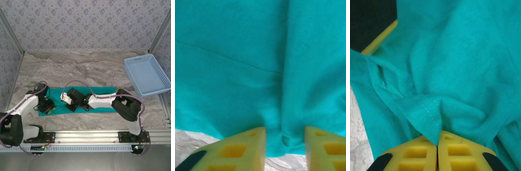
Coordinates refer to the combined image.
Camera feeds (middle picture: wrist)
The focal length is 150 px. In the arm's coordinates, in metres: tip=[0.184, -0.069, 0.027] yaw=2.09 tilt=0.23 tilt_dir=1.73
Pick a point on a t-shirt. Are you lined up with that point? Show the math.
T-shirt: at (284, 80)
Where the gripper would land: (283, 131)
Offset right in the image ≈ 0.001 m
Offset up in the image ≈ 0.035 m
Image right, in the arm's axes = (cos(yaw), sin(yaw)) = (cos(2.09), sin(2.09)) = (-0.496, 0.868)
Image up, in the arm's axes = (-sin(yaw), cos(yaw)) = (-0.868, -0.496)
Move = offset right * image right + offset up * image up = 0.001 * (-0.496, 0.868) + 0.035 * (-0.868, -0.496) = (-0.031, -0.016) m
Target = tip + move = (0.184, -0.069) + (-0.031, -0.016) = (0.153, -0.085) m
Length of the move = sqrt((-0.031)^2 + (-0.016)^2) = 0.035 m
Lined up (within 0.02 m)? 0.035 >= 0.02, so no
